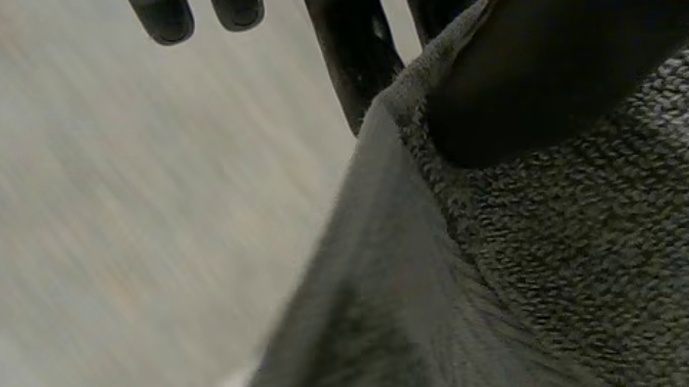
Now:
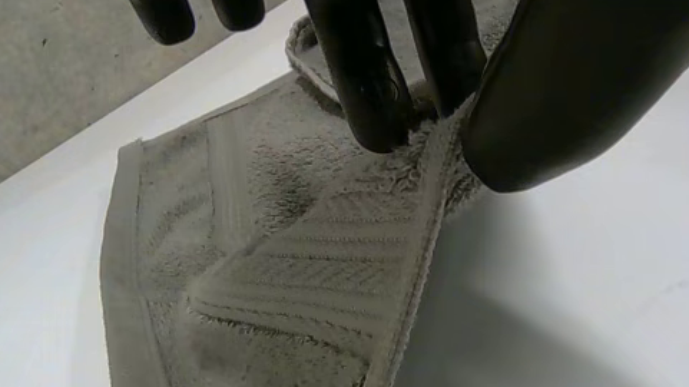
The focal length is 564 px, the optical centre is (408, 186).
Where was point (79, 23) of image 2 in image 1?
[278, 248]
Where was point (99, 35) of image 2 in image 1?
[296, 257]
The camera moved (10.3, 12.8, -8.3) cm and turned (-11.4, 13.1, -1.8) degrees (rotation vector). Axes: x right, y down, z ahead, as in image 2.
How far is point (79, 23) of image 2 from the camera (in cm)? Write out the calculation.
Same point in image 1: (278, 248)
Lens distortion: small
Corrected for the turn = (278, 248) rotated by (11.4, -13.1, 1.8) degrees = (132, 129)
Parallax in y = 129 - 23 = 106 px
Pixels from centre = 129 - 186 = -57 px
Depth = (focal length · move down - pixels from centre · move ahead) / parallax = (564 · 12.8 - (-57) · (-8.3)) / 106 = (7219.2 - 473.1) / 106 = 6746.1 / 106 = 63.6 cm
